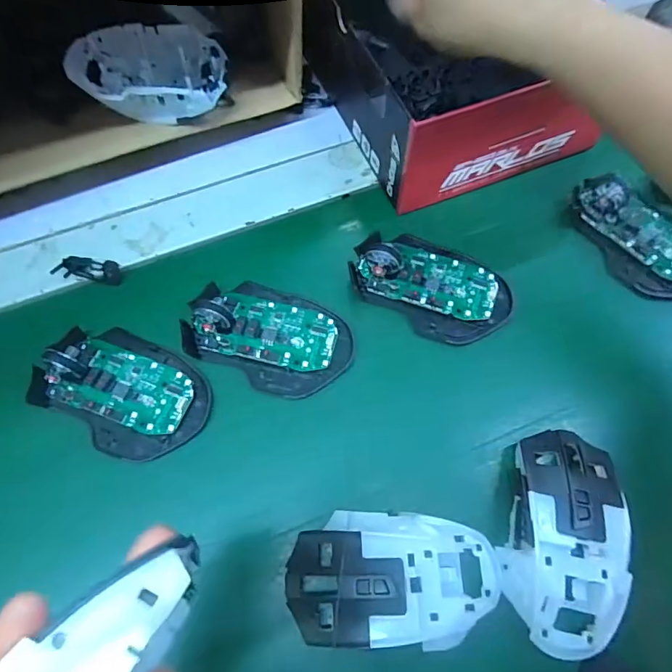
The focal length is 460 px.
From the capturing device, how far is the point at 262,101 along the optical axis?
0.385m

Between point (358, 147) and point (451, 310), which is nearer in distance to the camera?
point (451, 310)

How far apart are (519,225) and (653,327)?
0.412ft

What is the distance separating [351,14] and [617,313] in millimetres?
357

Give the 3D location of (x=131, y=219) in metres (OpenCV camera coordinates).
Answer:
(-0.164, -0.094, 0.374)

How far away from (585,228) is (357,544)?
29.0cm

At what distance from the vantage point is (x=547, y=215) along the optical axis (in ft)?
1.234

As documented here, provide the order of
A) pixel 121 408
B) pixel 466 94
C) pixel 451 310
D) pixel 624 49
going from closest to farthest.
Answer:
pixel 624 49 < pixel 121 408 < pixel 451 310 < pixel 466 94

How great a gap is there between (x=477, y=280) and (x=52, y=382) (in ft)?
0.972

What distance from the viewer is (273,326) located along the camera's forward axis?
32.5cm

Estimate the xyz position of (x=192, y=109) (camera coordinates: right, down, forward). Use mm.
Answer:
(-109, -172, 352)

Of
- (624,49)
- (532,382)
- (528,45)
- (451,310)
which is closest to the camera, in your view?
(624,49)

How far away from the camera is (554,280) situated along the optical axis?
369 millimetres

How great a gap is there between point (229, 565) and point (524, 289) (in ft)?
0.974

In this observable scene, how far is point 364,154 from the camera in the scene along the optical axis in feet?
1.308

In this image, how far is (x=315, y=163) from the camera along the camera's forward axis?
0.398 m

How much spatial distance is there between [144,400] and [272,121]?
267 mm

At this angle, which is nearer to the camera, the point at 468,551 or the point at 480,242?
the point at 468,551

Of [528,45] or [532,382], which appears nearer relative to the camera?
[528,45]

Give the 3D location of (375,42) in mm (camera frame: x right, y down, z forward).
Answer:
(37, -276, 436)

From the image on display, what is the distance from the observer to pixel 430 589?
0.786 feet

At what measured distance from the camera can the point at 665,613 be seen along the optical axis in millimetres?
314

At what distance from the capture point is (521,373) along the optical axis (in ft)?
1.226
